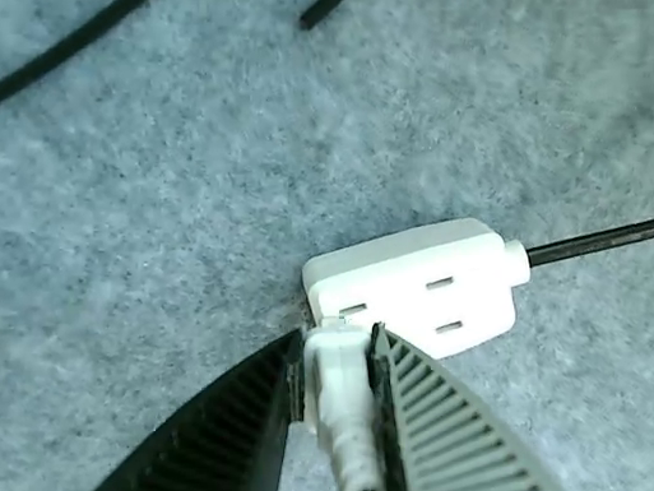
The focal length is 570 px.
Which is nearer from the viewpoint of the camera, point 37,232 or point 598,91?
point 37,232

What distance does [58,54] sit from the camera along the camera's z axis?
12.4cm

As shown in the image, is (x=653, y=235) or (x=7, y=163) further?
(x=653, y=235)

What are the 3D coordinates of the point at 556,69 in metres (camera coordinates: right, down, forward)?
(0.060, -0.046, 0.150)

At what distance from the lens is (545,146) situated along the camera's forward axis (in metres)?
0.15

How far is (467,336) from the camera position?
0.15 meters

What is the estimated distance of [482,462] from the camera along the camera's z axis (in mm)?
86

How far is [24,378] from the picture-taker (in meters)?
0.14

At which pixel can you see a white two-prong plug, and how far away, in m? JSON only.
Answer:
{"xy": [339, 401], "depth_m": 0.111}

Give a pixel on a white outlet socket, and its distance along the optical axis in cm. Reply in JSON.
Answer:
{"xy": [413, 286], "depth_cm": 14.0}

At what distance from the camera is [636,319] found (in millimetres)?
179

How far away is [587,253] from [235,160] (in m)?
0.10

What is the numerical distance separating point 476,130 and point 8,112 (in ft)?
0.36

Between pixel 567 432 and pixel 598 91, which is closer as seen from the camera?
pixel 598 91

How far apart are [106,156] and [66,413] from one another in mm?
66

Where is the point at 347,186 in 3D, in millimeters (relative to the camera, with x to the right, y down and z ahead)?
(5, -15, 146)

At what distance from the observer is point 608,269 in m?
0.17

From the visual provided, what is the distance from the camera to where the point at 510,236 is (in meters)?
0.16

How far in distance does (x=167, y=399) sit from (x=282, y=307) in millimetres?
39
